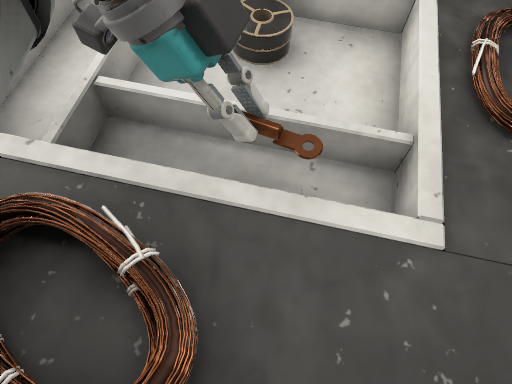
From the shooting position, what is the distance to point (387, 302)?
0.255 metres

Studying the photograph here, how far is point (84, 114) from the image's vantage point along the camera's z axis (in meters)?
0.353

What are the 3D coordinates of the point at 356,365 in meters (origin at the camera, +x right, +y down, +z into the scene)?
(0.063, 0.109, 0.235)

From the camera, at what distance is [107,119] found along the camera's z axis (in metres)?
0.396

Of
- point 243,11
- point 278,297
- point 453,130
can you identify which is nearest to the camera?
point 243,11

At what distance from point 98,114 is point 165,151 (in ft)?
0.252

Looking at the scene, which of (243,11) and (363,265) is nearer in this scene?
(243,11)

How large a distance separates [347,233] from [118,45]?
0.299 meters

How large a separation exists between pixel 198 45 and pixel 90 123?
192 mm

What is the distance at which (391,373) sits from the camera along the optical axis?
233 mm

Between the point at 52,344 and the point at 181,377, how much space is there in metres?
0.092

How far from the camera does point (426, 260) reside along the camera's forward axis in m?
0.270

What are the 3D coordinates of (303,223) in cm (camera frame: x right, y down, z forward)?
(3.6, 2.4, 28.2)

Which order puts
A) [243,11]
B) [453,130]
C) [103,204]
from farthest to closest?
[453,130]
[103,204]
[243,11]

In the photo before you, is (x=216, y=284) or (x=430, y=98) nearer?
(x=216, y=284)

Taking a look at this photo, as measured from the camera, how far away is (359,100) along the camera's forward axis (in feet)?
1.376

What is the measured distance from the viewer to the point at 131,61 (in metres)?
0.422

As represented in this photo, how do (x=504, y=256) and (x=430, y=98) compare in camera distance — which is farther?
(x=430, y=98)

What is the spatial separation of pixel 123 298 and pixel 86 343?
3.4 centimetres

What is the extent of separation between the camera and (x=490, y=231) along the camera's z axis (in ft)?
0.928

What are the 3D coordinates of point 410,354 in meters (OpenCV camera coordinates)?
(0.099, 0.104, 0.239)

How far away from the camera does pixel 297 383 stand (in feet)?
0.750

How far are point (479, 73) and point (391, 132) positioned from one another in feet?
0.352
